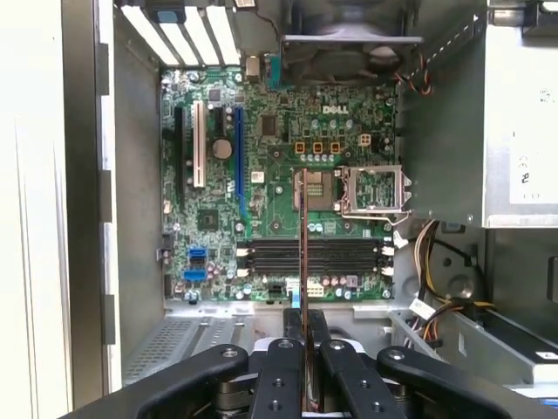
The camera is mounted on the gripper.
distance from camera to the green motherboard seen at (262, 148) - 36.0 cm
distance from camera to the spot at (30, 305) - 37.0 cm
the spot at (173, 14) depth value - 22.7 cm
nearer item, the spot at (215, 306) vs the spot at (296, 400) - The spot at (296, 400)
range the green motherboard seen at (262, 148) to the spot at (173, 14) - 15.8 cm
